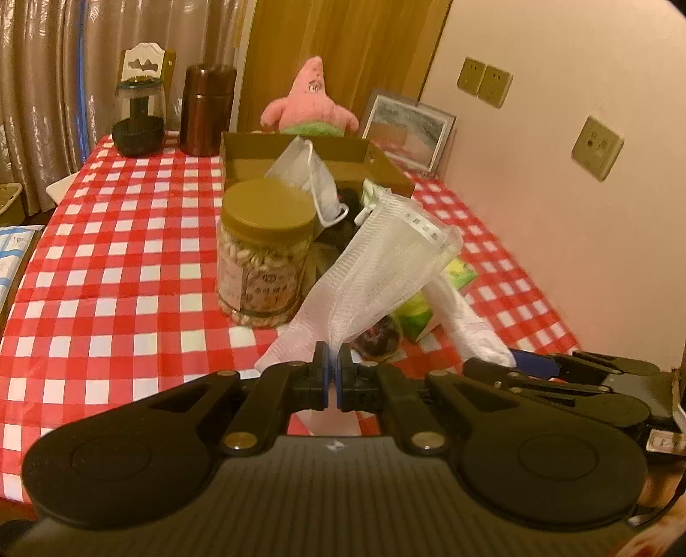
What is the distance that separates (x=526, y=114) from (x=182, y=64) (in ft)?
4.771

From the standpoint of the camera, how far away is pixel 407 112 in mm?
702

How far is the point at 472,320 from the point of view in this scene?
23.3 cm

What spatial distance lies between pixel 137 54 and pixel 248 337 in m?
1.265

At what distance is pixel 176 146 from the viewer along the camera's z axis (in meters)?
0.622

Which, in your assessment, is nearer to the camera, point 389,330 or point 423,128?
point 389,330

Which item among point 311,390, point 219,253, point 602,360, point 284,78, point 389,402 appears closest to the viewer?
point 389,402

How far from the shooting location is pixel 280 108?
0.630 metres

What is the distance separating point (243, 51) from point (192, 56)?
34.12 inches

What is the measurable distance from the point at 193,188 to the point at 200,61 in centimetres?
113.5

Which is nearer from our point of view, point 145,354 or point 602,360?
point 602,360

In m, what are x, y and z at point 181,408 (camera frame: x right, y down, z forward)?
(-0.040, 0.035, 0.071)

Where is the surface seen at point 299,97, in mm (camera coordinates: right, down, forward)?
(-79, -388, 634)

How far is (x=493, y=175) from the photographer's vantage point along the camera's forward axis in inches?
24.57

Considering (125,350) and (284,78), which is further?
(284,78)

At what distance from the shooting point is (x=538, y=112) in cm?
48.0

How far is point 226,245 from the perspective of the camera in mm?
291

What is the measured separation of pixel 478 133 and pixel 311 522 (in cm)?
78.5

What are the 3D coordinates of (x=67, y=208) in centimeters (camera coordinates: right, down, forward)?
(-45.8, -10.8, 39.6)

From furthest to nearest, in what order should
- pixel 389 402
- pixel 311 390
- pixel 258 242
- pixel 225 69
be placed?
pixel 225 69, pixel 258 242, pixel 311 390, pixel 389 402

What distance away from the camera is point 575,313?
45.5cm

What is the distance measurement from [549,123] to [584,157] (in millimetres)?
105

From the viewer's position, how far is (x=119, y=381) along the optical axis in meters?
0.252
